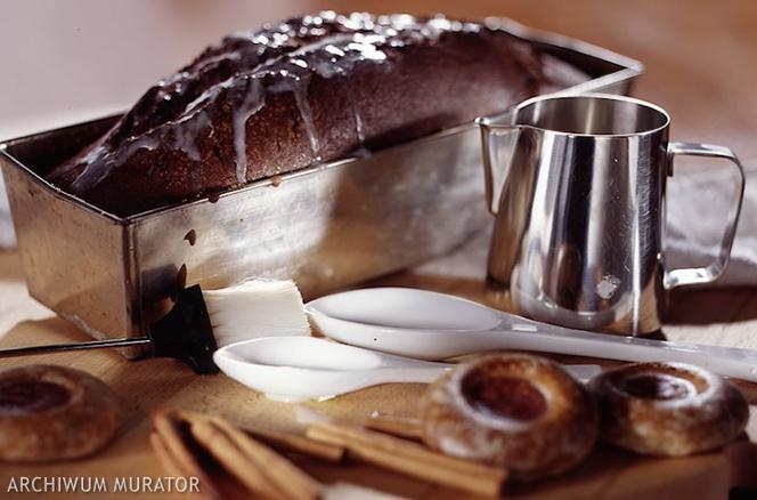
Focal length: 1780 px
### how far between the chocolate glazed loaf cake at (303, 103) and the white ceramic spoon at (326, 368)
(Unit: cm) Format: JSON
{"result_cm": 11.9}

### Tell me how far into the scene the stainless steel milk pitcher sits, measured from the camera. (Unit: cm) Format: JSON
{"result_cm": 64.0}

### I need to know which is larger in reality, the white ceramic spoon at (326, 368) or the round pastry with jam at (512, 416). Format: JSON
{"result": "white ceramic spoon"}

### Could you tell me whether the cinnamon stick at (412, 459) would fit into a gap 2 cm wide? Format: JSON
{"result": true}

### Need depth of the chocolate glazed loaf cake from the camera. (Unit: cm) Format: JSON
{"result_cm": 68.1}

